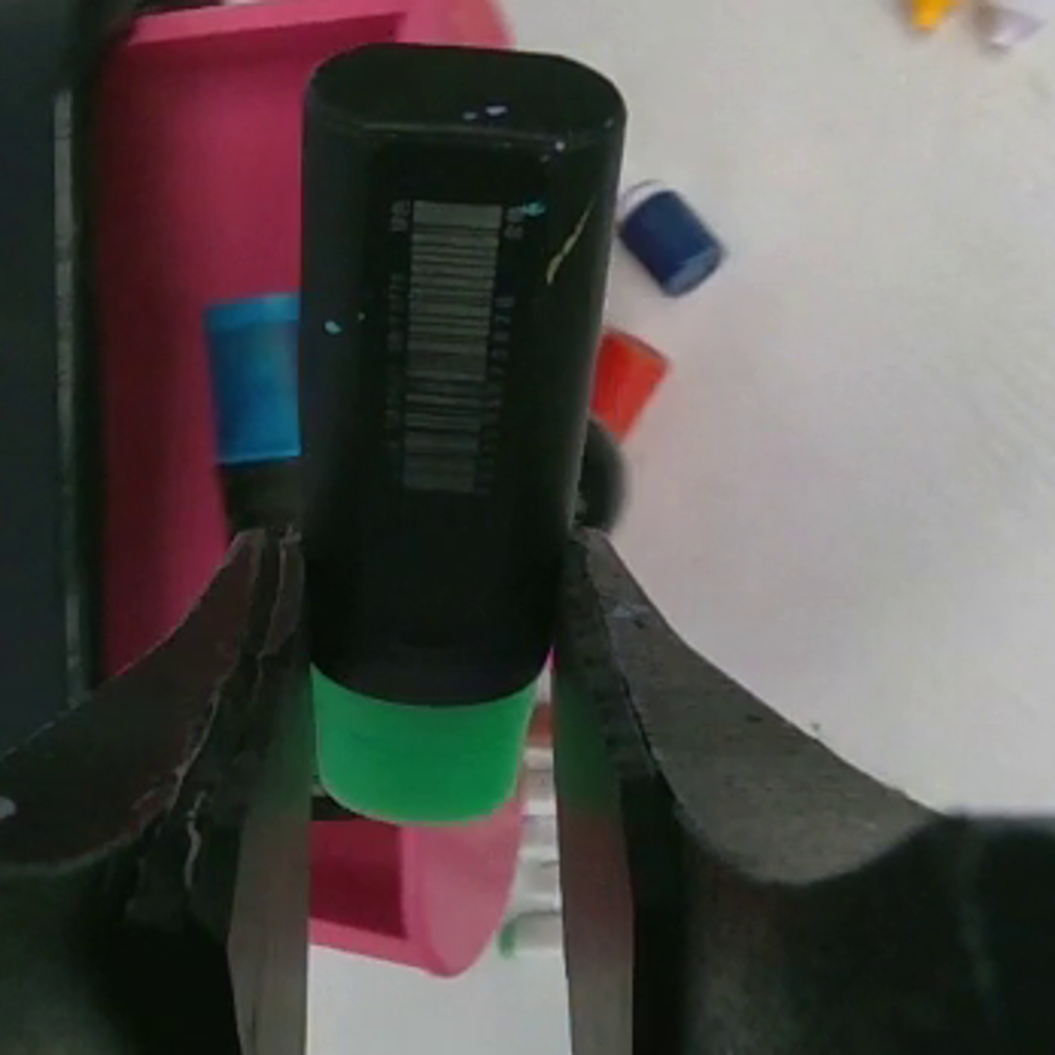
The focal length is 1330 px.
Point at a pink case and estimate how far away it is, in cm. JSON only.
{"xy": [205, 71], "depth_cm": 26.0}
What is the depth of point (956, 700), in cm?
34.9
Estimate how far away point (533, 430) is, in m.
0.117
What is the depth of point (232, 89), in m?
0.264
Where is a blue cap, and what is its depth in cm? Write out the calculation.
Location: (250, 329)
Edge pixels: (252, 299), (252, 463)
Apparent size = 463 - 299 = 164 px
Actual size: about 3.1 cm
Depth = focal length * actual size / apparent size = 1330 * 3.1 / 164 = 25.1 cm
